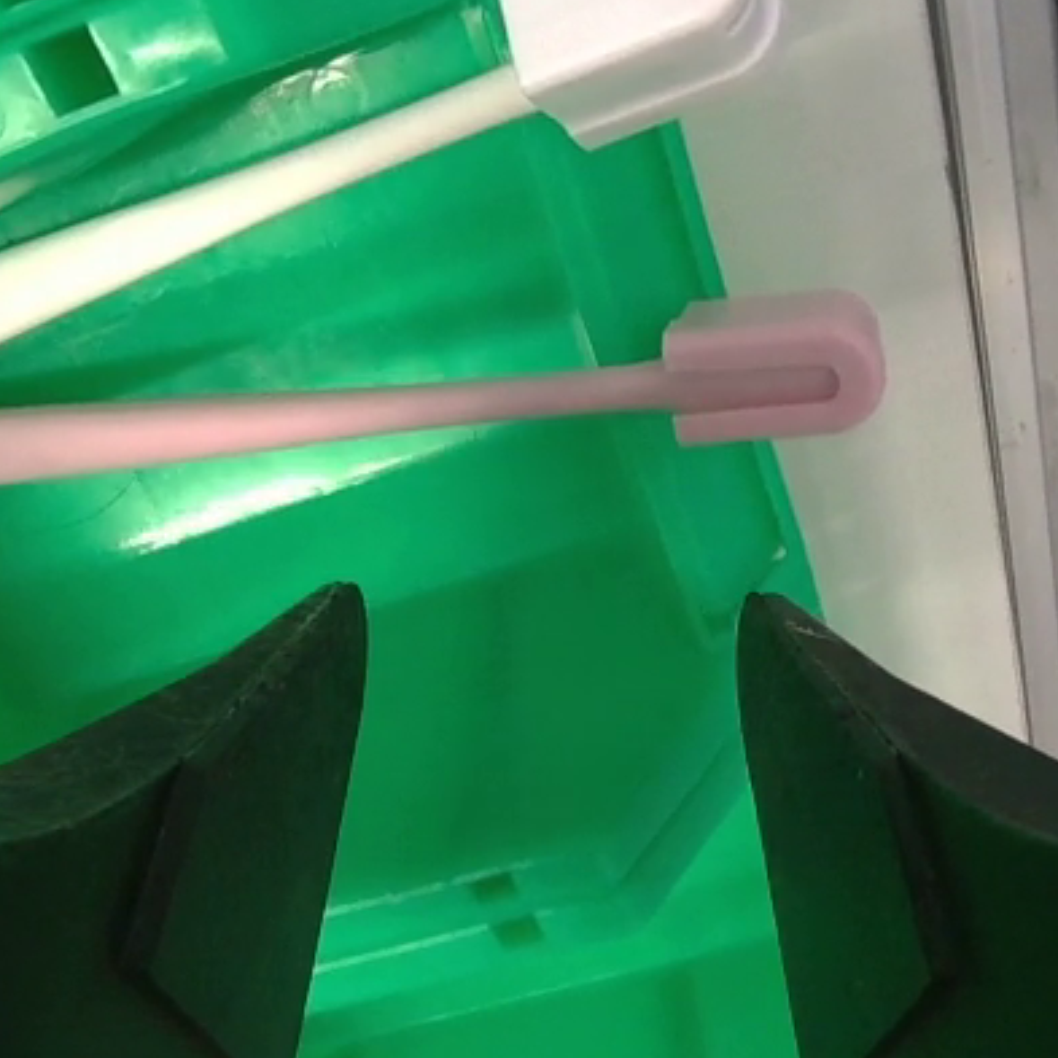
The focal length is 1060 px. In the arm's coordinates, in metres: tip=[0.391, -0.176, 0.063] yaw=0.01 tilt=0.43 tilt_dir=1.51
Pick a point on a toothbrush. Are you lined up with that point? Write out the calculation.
Toothbrush: at (768, 364)
Where the gripper would land: (542, 454)
Error right in the picture: about 0.027 m
Error up in the picture: about 0.037 m
Picture right, in the arm's axes = (cos(yaw), sin(yaw)) = (cos(0.01), sin(0.01)) = (1.000, 0.010)
Picture up, in the arm's axes = (-sin(yaw), cos(yaw)) = (-0.010, 1.000)
Move = error right * picture right + error up * picture up = 0.027 * (1.000, 0.010) + 0.037 * (-0.010, 1.000) = (0.027, 0.037) m
New position = tip + move = (0.391, -0.176) + (0.027, 0.037) = (0.418, -0.139) m
Length of the move = sqrt(0.027^2 + 0.037^2) = 0.046 m
Lined up (within 0.02 m)? 0.046 >= 0.02, so no
